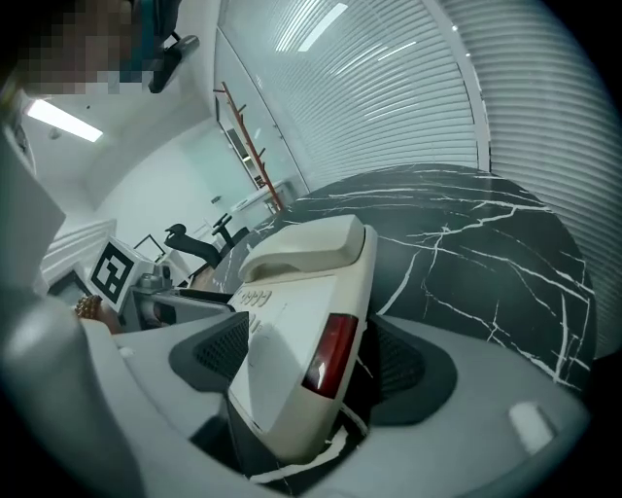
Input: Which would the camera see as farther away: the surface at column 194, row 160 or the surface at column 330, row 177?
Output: surface at column 194, row 160
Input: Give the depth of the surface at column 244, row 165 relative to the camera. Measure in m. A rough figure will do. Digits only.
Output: 2.6
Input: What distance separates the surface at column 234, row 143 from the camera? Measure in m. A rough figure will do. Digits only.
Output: 2.3
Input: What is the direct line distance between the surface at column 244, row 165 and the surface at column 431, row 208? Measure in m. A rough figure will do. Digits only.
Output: 3.2
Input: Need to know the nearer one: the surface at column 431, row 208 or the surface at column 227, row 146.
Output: surface at column 431, row 208
